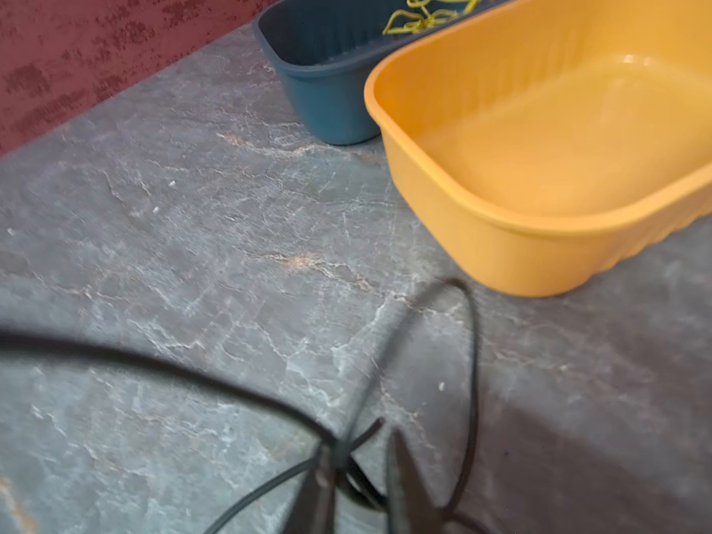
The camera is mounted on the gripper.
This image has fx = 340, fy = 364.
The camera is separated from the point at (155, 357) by 0.196 meters.
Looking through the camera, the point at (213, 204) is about 0.265 meters away.
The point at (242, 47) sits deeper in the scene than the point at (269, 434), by 0.277 meters.
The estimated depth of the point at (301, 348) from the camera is 0.183 meters.
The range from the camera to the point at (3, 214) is 0.310 meters.
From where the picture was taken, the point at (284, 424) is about 0.162 meters away.
